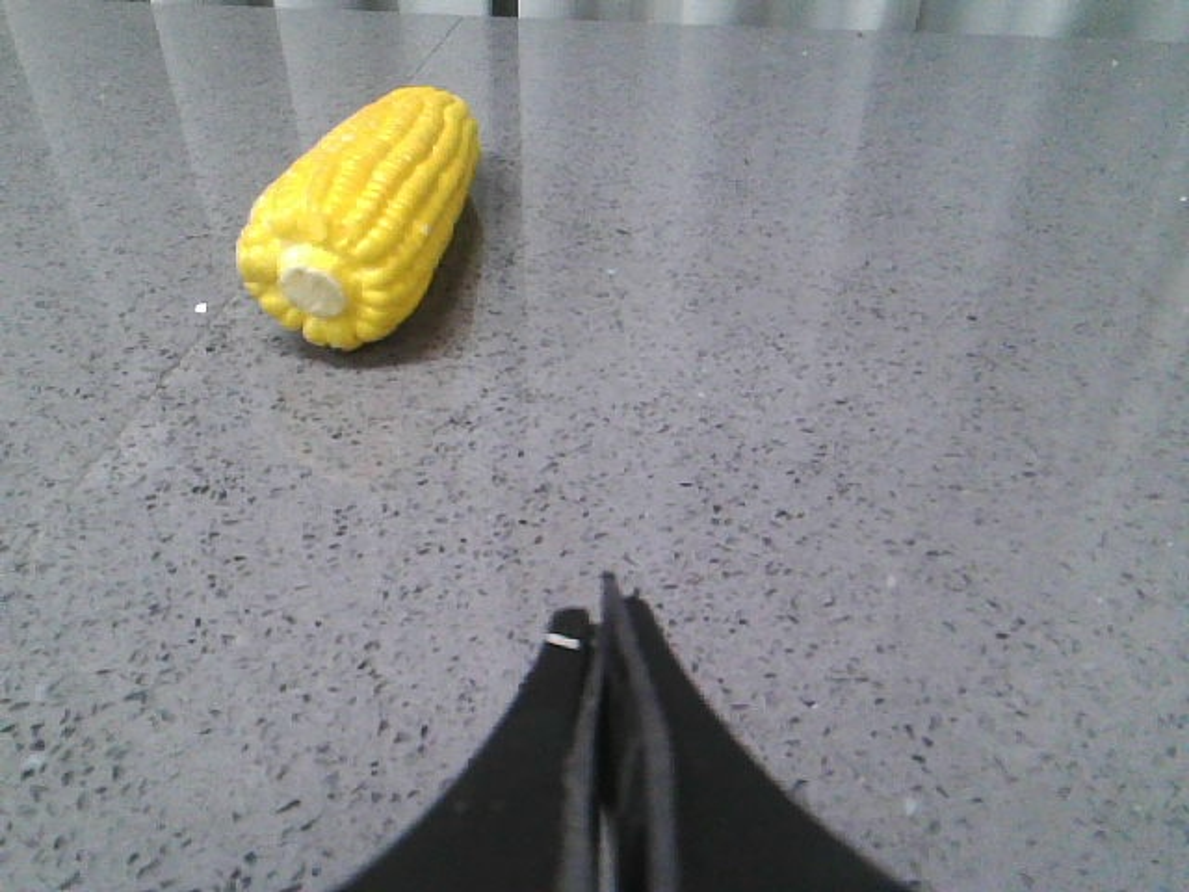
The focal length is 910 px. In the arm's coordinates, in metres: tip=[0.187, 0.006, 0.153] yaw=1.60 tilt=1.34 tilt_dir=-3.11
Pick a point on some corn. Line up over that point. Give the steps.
Corn: at (344, 240)
Spot straight below the gripper: (616, 881)
Offset right in the picture ≈ -0.068 m
Offset up in the picture ≈ 0.149 m
Picture right, in the arm's axes = (cos(yaw), sin(yaw)) = (cos(1.60), sin(1.60)) = (-0.029, 1.000)
Picture up, in the arm's axes = (-sin(yaw), cos(yaw)) = (-1.000, -0.029)
Move = offset right · picture right + offset up · picture up = -0.068 · (-0.029, 1.000) + 0.149 · (-1.000, -0.029) = (-0.147, -0.072) m
Goal = tip + move = (0.187, 0.006) + (-0.147, -0.072) = (0.040, -0.066) m
Distance to move = √((-0.147)² + (-0.072)²) = 0.164 m
Lined up before the move (within 0.02 m)? 0.164 ≥ 0.02, so no
